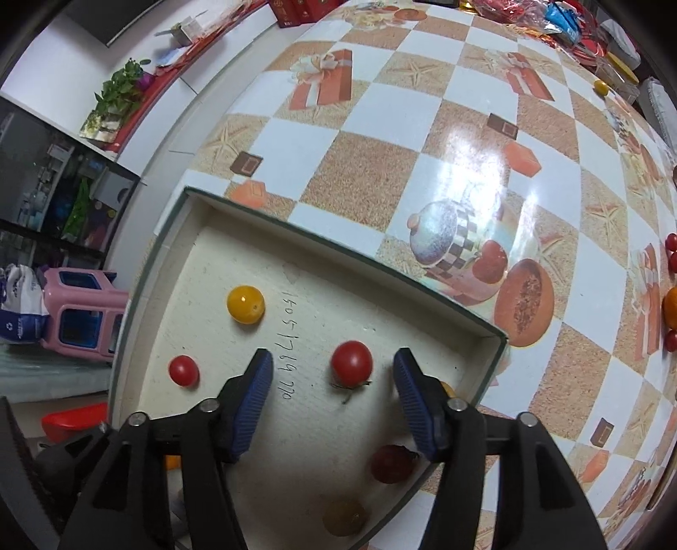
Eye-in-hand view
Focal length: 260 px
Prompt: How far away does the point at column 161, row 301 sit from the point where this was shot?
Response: ~17.1cm

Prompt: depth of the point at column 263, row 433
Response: ~14.3cm

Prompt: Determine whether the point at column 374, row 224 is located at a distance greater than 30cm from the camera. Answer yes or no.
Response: no

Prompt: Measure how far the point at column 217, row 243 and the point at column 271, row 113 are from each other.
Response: ~12.2cm

